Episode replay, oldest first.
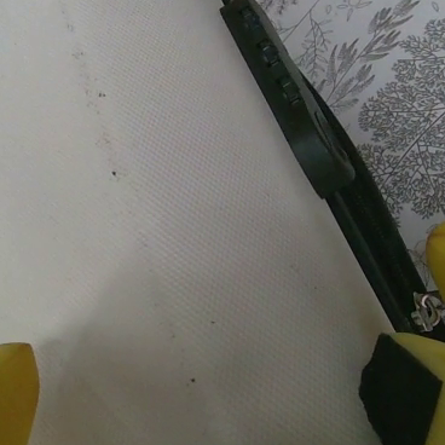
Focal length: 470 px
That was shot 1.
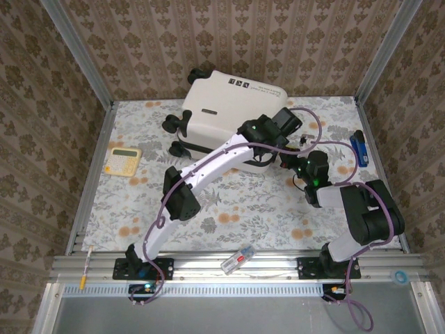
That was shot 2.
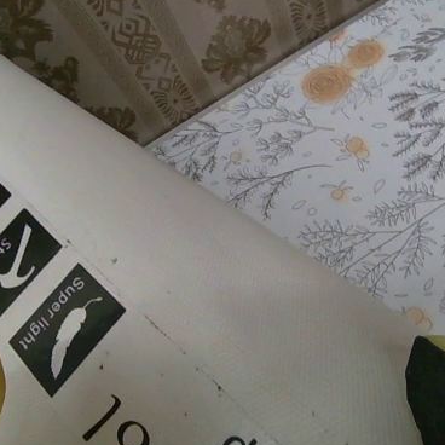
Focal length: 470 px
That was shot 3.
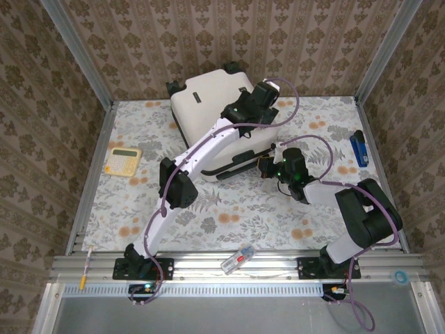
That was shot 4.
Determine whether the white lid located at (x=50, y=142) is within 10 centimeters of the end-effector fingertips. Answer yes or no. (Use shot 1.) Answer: yes
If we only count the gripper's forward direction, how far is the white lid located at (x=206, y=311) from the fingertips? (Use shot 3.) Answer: 1.7 centimeters
